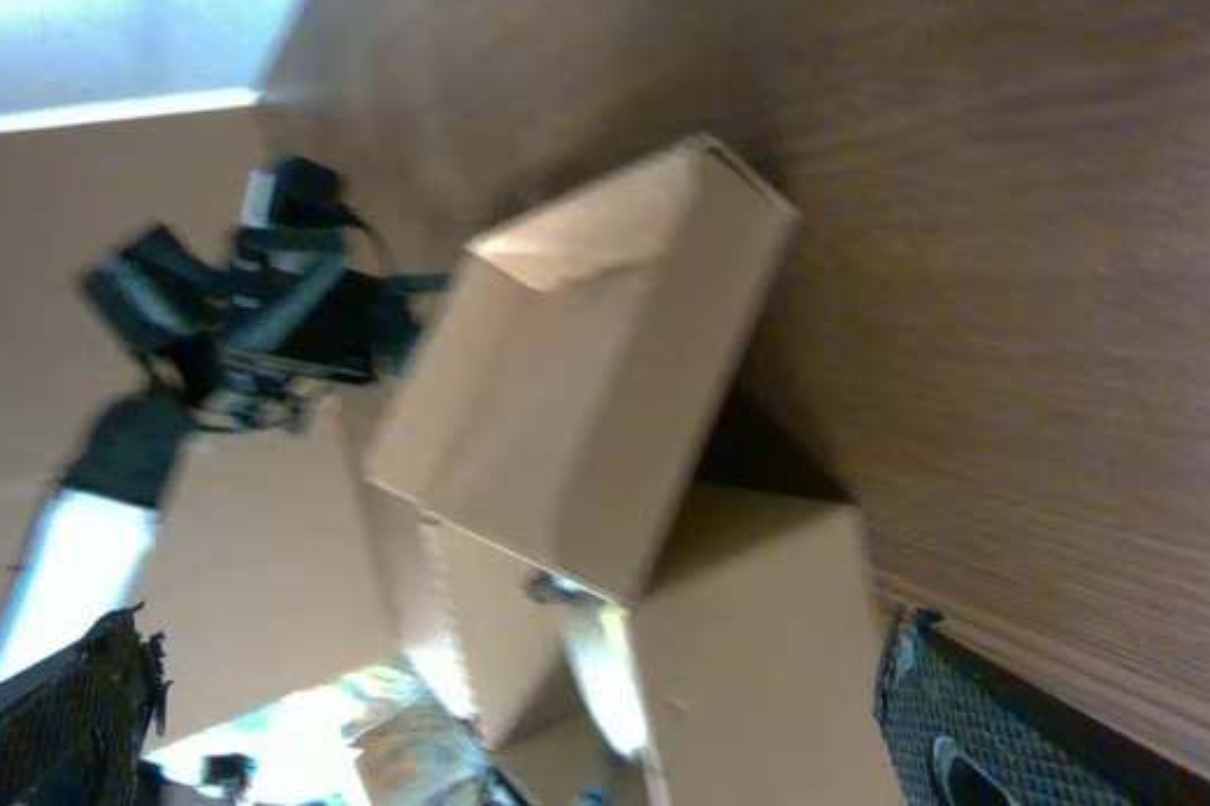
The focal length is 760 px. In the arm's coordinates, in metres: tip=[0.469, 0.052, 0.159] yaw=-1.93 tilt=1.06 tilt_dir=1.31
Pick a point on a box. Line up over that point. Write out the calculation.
Box: at (556, 407)
Going straight down, the gripper lands at: (1187, 363)
Gap right in the image ≈ -0.170 m
Gap up in the image ≈ -0.086 m
Image right, in the arm's axes = (cos(yaw), sin(yaw)) = (cos(-1.93), sin(-1.93)) = (-0.352, -0.936)
Image up, in the arm's axes = (-sin(yaw), cos(yaw)) = (0.936, -0.352)
Move = gap right × image right + gap up × image up = -0.170 × (-0.352, -0.936) + (-0.086) × (0.936, -0.352) = (-0.021, 0.189) m
Target = tip + move = (0.469, 0.052) + (-0.021, 0.189) = (0.448, 0.241) m
Distance to move = √((-0.021)² + 0.189²) = 0.190 m
Lined up before moving (within 0.02 m)? 0.190 ≥ 0.02, so no
